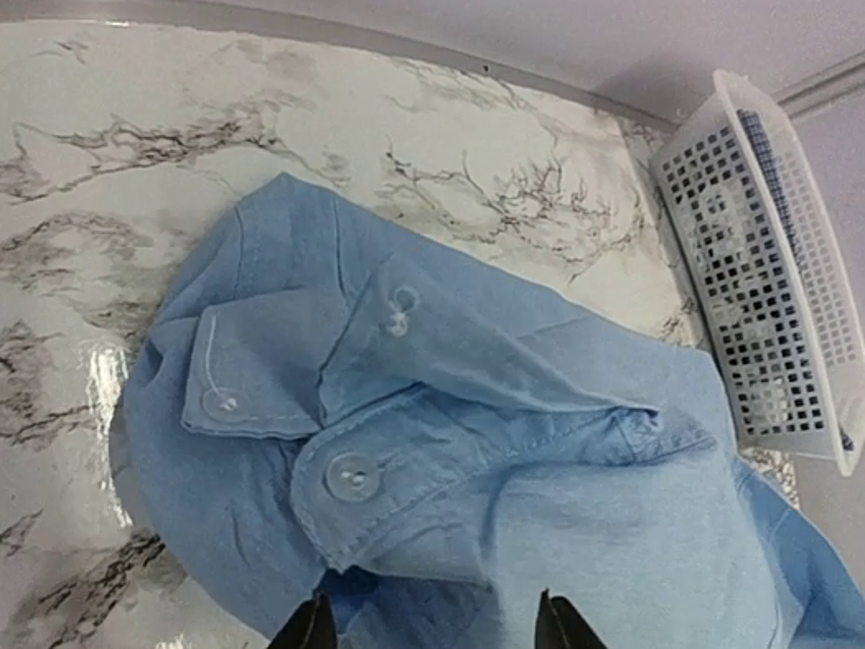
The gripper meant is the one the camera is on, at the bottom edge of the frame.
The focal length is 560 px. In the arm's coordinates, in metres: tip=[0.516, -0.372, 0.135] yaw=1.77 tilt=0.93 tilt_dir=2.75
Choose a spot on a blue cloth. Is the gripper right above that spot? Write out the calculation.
Blue cloth: pixel (275, 407)
Where the gripper would land: (287, 578)
Gap right in the image ~ -0.006 m
Gap up in the image ~ 0.050 m
Image right, in the arm's axes = (cos(yaw), sin(yaw)) = (cos(1.77), sin(1.77)) = (-0.198, 0.980)
Image up, in the arm's axes = (-sin(yaw), cos(yaw)) = (-0.980, -0.198)
Move = gap right * image right + gap up * image up = -0.006 * (-0.198, 0.980) + 0.050 * (-0.980, -0.198) = (-0.048, -0.016) m
New position = tip + move = (0.516, -0.372) + (-0.048, -0.016) = (0.468, -0.388) m
Length of the move = sqrt((-0.048)**2 + (-0.016)**2) = 0.051 m
Lined up (within 0.02 m)? 0.051 >= 0.02, so no
